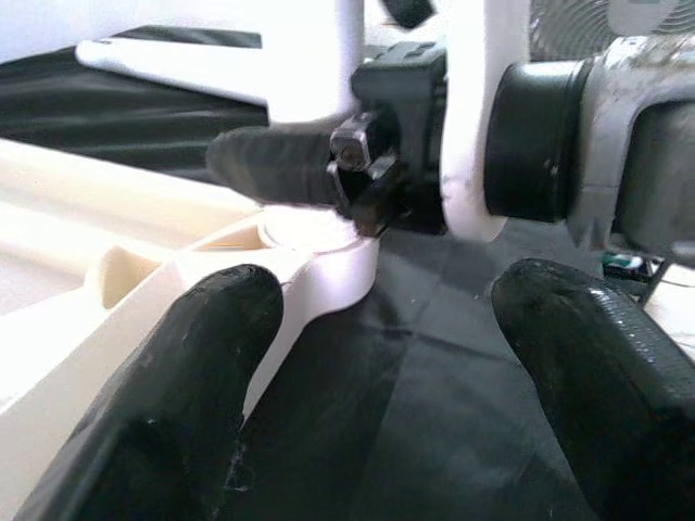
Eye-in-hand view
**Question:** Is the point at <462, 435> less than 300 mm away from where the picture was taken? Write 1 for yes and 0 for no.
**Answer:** 1

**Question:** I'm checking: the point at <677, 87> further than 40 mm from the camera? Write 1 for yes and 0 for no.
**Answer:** 1

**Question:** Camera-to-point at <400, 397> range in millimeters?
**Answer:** 169 mm from the camera.

